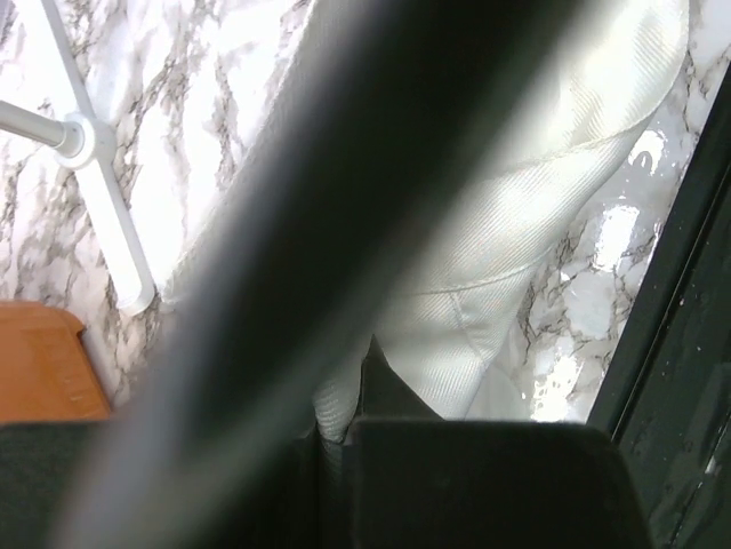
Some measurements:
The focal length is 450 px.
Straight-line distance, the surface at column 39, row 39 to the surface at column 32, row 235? Somewhere around 206 millimetres.
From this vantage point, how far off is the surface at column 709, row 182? The surface at column 709, row 182 sits about 340 millimetres away.
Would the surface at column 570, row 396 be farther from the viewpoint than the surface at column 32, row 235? No.
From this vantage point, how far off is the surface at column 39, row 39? I'd estimate 467 millimetres.
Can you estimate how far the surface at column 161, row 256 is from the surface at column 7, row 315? Approximately 139 millimetres.
